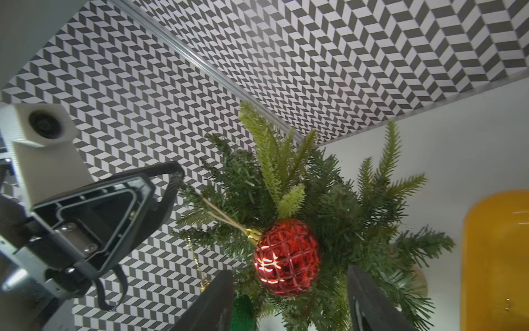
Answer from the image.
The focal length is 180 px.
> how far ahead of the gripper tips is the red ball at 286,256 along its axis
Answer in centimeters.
2.9 cm
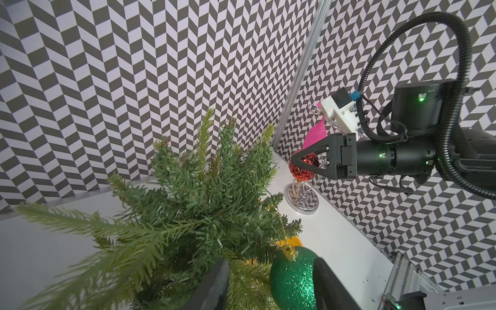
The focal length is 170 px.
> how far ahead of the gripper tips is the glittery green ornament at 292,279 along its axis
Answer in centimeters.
3.3 cm
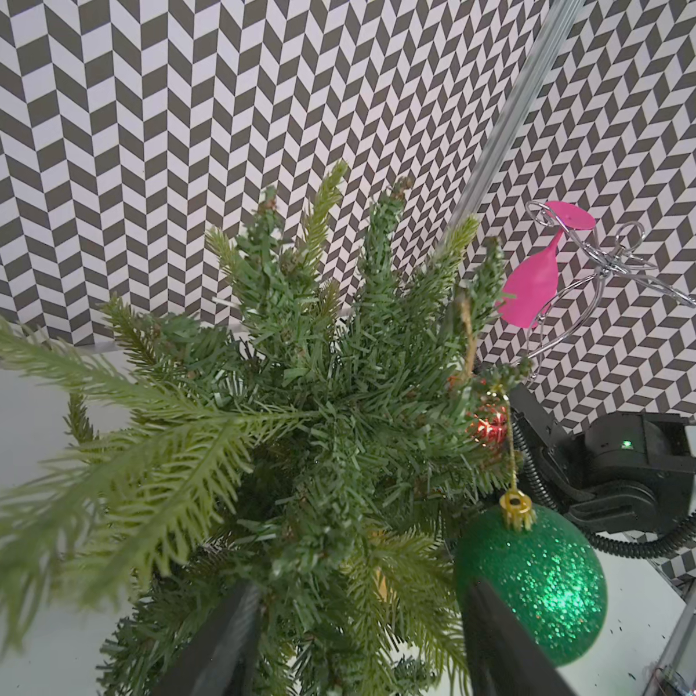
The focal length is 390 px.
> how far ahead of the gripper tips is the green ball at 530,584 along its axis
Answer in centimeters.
3.3 cm
